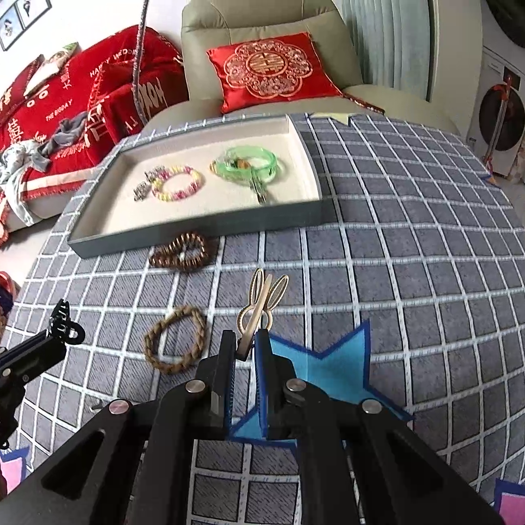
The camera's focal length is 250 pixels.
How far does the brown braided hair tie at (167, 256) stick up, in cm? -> It stands 1.7 centimetres high.
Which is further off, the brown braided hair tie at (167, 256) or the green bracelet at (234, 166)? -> That would be the green bracelet.
